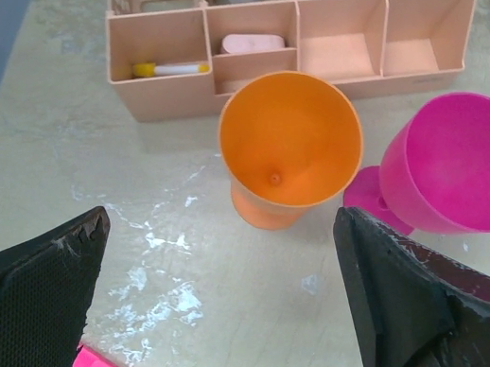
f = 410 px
| remaining stroke from the jaw tips to the orange cup located at (290,128) | 0.129 m |
| the pink cup located at (458,183) distance along gripper axis | 0.096 m |
| fingertip-to-pink cup located at (458,183) lateral offset | Right: 0.157 m |
| gripper lateral delta to the orange cup located at (290,128) | Right: 0.037 m |
